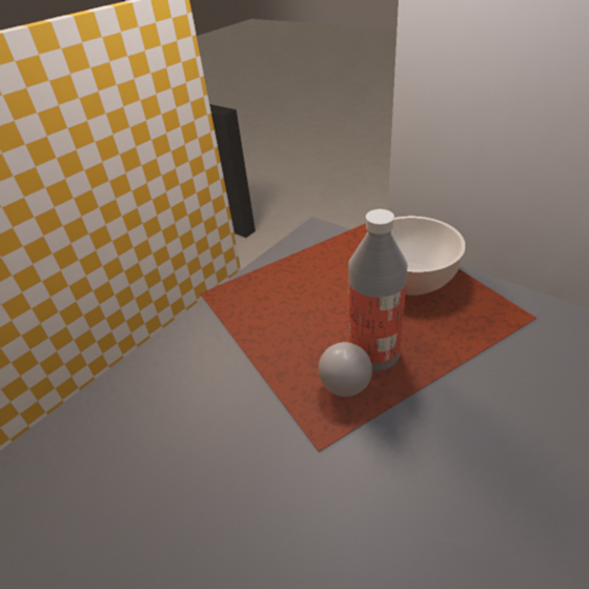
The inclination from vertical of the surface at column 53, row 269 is 0 deg.
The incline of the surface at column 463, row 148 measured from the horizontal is 90 deg.
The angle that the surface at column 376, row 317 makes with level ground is 90 deg.
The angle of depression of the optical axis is 40 deg.
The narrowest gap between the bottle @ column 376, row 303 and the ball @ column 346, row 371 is 0.005 m.
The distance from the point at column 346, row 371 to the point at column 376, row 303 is 0.088 m.
